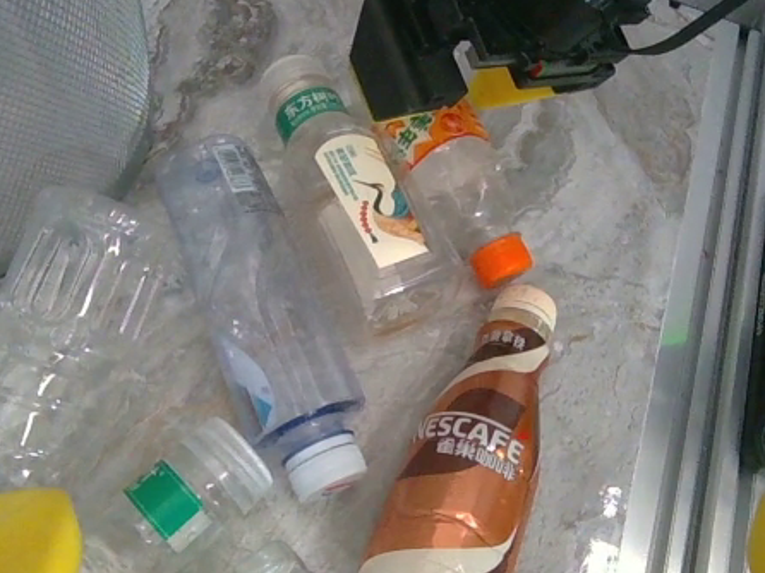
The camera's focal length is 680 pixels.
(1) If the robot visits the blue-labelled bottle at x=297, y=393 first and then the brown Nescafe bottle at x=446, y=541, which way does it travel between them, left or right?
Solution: right
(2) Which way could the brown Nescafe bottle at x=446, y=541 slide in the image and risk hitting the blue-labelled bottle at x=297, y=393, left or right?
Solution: left
